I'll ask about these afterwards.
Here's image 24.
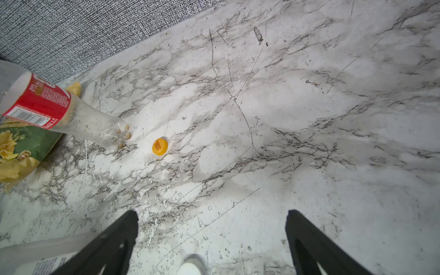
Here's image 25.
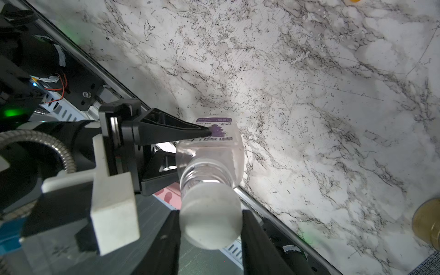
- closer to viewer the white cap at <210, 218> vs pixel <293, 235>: the white cap at <210, 218>
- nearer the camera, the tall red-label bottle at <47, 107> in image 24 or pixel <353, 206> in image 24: pixel <353, 206> in image 24
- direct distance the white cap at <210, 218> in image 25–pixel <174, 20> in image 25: 12 inches
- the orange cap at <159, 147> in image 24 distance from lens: 11 inches
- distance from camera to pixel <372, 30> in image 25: 11 inches
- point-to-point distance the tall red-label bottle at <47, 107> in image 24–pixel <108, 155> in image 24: 6 inches
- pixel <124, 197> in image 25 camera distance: 4 inches
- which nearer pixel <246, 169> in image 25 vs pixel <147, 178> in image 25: pixel <147, 178> in image 25
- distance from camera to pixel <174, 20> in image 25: 11 inches
